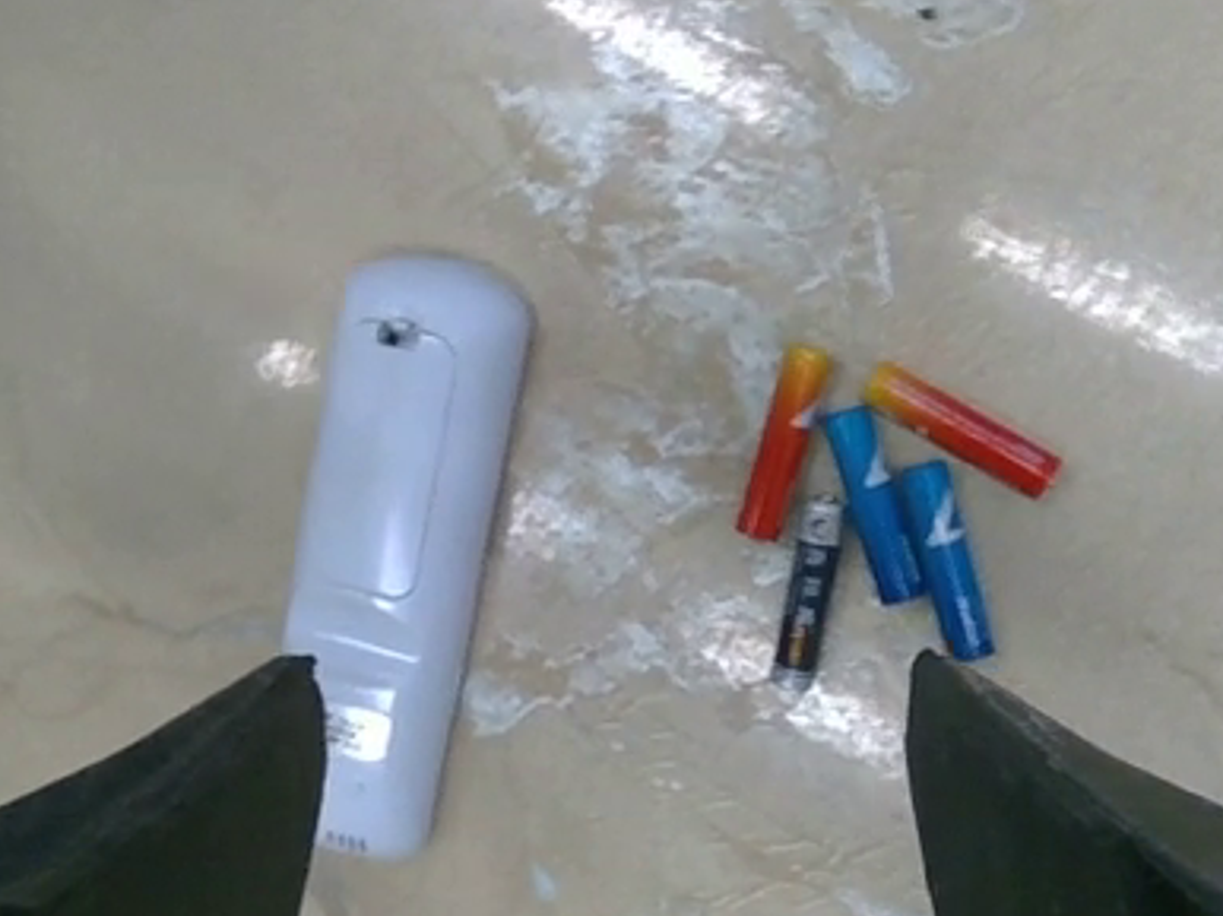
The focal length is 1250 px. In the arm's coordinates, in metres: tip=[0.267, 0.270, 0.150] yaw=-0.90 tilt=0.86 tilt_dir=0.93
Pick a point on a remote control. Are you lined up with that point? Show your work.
Remote control: pixel (407, 546)
Spot straight below the gripper: (784, 583)
Gap right in the picture ≈ -0.084 m
Gap up in the picture ≈ 0.007 m
Picture right, in the arm's axes = (cos(yaw), sin(yaw)) = (cos(-0.90), sin(-0.90)) = (0.622, -0.783)
Picture up, in the arm's axes = (-sin(yaw), cos(yaw)) = (0.783, 0.622)
Move = gap right × picture right + gap up × picture up = -0.084 × (0.622, -0.783) + 0.007 × (0.783, 0.622) = (-0.047, 0.070) m
Goal = tip + move = (0.267, 0.270) + (-0.047, 0.070) = (0.220, 0.340) m
Length of the move = √((-0.047)² + 0.070²) = 0.084 m
Lined up (within 0.02 m)? 0.084 ≥ 0.02, so no
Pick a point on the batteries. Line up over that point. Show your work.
Batteries: pixel (879, 515)
Spot straight below the gripper: (784, 583)
Gap right in the picture ≈ 0.020 m
Gap up in the picture ≈ 0.015 m
Picture right, in the arm's axes = (cos(yaw), sin(yaw)) = (cos(-0.90), sin(-0.90)) = (0.622, -0.783)
Picture up, in the arm's axes = (-sin(yaw), cos(yaw)) = (0.783, 0.622)
Move = gap right × picture right + gap up × picture up = 0.020 × (0.622, -0.783) + 0.015 × (0.783, 0.622) = (0.024, -0.006) m
Goal = tip + move = (0.267, 0.270) + (0.024, -0.006) = (0.291, 0.264) m
Length of the move = √(0.024² + (-0.006)²) = 0.025 m
Lined up before the move (within 0.02 m)? 0.025 ≥ 0.02, so no
